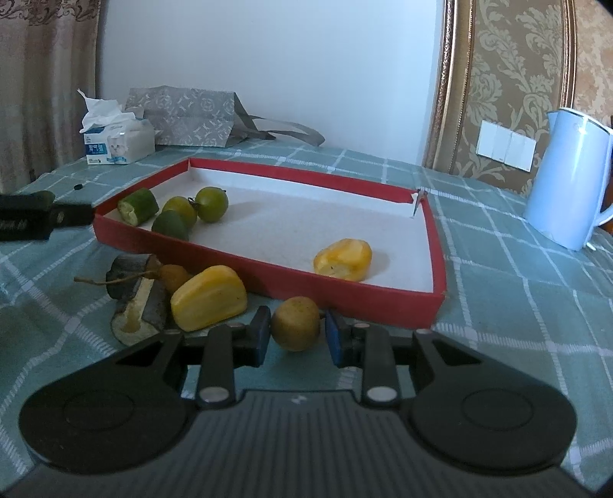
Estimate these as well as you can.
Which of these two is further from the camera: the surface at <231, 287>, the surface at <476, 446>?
the surface at <231, 287>

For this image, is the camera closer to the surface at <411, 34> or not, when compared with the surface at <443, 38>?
no

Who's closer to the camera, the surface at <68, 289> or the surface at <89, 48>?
the surface at <68, 289>

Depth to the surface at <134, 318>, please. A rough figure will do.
0.14 m

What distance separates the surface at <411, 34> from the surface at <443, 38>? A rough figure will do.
0.13 m

